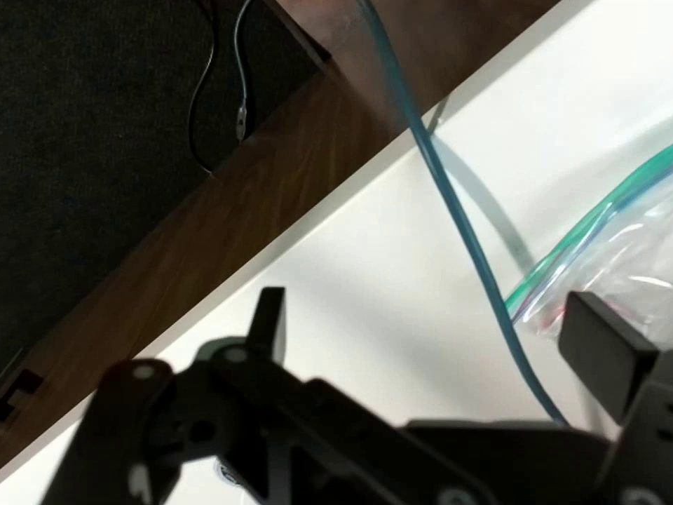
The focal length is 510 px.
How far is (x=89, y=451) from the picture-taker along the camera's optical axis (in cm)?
8.4

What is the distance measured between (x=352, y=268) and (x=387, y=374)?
0.106 metres

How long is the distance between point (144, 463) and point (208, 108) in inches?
46.21

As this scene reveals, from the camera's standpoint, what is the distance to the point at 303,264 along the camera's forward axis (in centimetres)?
35.2

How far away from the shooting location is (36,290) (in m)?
1.476

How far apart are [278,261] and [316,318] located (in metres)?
0.055

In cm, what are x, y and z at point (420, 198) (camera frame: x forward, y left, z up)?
(32.1, -5.2, 3.4)

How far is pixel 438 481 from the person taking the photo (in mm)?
72

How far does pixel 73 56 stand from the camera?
112.3 cm

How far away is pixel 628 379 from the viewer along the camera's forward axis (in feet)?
0.417

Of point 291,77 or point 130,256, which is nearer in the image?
point 291,77

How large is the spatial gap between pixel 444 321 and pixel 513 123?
0.149 metres

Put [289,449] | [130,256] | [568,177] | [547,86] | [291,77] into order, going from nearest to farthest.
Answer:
1. [289,449]
2. [547,86]
3. [568,177]
4. [291,77]
5. [130,256]

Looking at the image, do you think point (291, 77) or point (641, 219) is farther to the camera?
point (291, 77)

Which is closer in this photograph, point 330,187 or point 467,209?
point 467,209

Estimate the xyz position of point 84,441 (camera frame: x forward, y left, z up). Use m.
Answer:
(0.087, 0.043, -0.032)

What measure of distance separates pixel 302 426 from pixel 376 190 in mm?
245

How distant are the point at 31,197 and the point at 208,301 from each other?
3.814 ft

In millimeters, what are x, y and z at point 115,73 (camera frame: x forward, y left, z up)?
(1139, 493, 398)

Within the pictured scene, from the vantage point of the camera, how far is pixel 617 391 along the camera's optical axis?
5.18 inches

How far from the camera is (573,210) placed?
1.067 ft

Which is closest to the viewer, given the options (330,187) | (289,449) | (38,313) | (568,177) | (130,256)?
(289,449)

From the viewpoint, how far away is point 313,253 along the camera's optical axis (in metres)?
0.347
